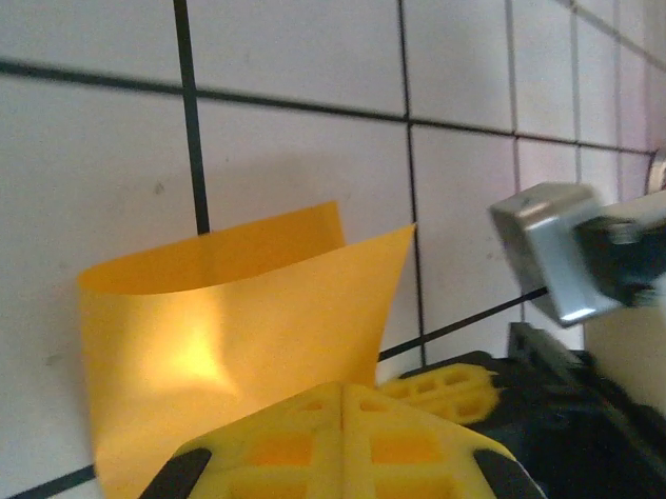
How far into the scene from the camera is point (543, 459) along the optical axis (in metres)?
0.128

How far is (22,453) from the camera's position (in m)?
0.096

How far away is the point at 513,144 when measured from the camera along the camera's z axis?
0.249 metres

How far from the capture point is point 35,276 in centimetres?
9.8

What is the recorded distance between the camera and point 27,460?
0.318 feet

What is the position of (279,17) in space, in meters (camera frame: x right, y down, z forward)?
(-0.018, -0.079, 0.141)

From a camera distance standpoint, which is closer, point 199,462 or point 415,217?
point 199,462

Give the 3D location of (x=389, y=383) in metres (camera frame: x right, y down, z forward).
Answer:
(0.023, 0.056, 0.172)

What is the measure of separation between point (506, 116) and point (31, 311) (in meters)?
0.244

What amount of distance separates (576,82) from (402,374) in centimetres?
27.3

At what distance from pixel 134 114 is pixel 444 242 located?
145mm

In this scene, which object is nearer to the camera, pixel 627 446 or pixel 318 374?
pixel 627 446

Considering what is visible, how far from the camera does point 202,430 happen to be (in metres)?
0.124

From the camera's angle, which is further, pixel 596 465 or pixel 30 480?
pixel 596 465

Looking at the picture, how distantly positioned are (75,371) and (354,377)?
0.095 meters

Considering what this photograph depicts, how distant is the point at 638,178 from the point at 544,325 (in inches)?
9.84

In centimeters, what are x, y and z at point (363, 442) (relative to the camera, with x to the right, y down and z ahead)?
(0.5, 3.1, 6.6)

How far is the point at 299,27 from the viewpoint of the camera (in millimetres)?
147

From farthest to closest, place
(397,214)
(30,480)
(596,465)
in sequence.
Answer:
(397,214) > (596,465) > (30,480)

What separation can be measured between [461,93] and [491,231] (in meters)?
0.076

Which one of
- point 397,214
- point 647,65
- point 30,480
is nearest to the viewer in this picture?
point 30,480

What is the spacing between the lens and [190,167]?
0.400 feet

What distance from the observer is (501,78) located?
0.783 ft
